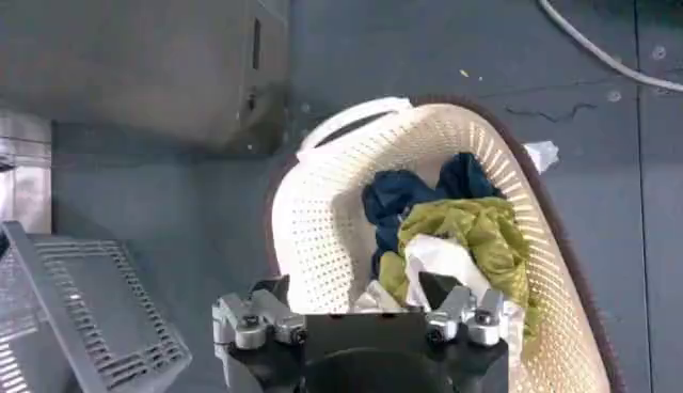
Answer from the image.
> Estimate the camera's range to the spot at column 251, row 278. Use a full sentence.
From the viewpoint of this photo, the spot at column 251, row 278 is 53.7 centimeters away.
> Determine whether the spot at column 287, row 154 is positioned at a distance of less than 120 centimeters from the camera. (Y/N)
Y
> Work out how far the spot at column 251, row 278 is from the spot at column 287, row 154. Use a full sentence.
The distance from the spot at column 251, row 278 to the spot at column 287, row 154 is 19.6 centimeters.
